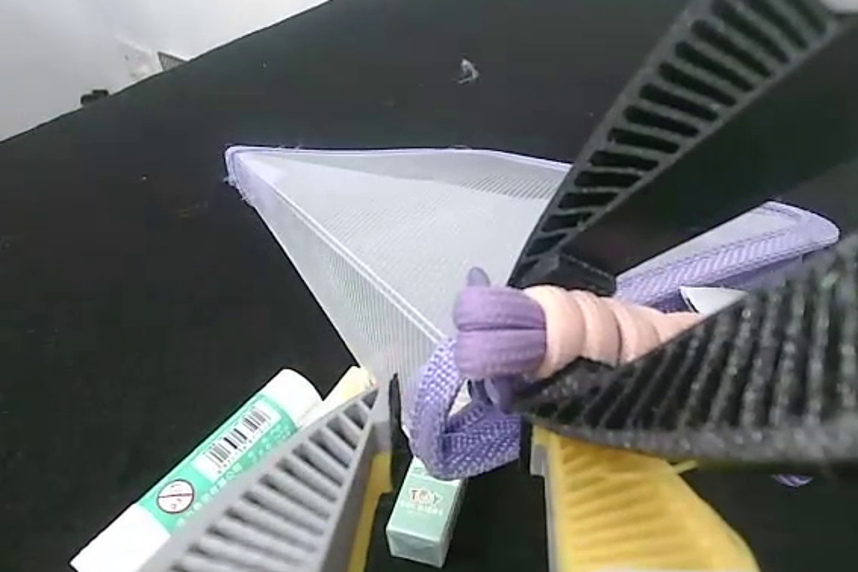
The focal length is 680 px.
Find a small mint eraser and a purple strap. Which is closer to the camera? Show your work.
Small mint eraser: pixel (424, 509), depth ≈ 19.8 cm
Purple strap: pixel (447, 415), depth ≈ 13.3 cm
Depths: 13.3 < 19.8
Closer to the camera: purple strap
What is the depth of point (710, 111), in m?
0.09
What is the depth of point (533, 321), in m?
0.11
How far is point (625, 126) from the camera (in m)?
0.10
